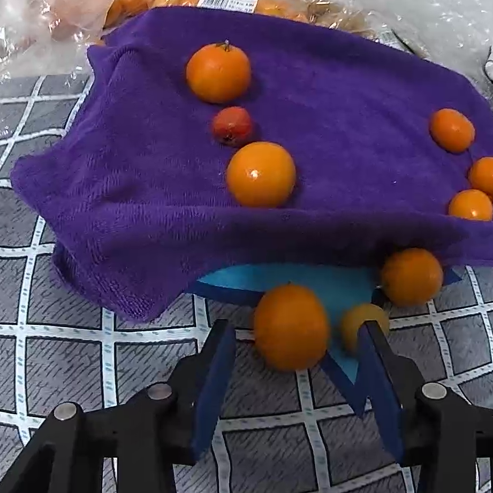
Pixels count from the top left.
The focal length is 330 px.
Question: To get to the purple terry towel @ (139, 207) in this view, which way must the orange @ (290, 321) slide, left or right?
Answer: left

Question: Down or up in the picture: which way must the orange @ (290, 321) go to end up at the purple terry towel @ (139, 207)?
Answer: up

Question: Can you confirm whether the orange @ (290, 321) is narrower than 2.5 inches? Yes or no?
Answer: Yes

